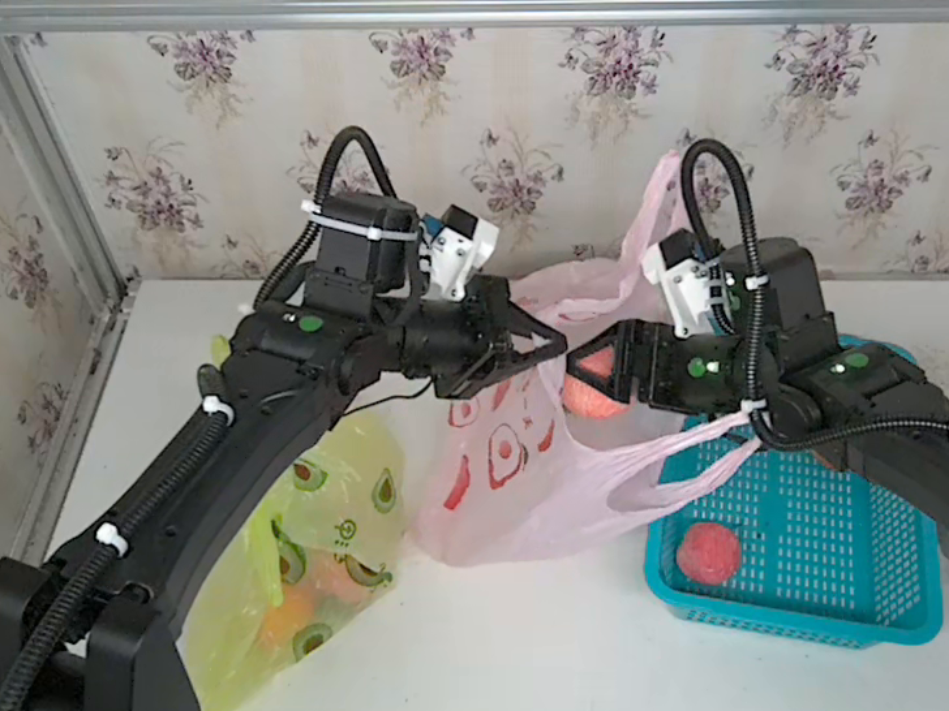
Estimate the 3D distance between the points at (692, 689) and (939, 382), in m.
0.49
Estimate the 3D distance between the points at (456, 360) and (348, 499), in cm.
20.7
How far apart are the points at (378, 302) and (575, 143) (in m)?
0.51
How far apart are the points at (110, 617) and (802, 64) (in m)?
0.91
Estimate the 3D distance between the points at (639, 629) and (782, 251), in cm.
41.3
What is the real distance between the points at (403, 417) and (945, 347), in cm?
66.3
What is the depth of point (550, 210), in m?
1.17
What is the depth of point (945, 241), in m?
1.24
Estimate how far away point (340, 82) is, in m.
1.05
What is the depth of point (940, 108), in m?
1.09
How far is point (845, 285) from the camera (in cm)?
123.6
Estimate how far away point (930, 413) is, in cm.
59.1
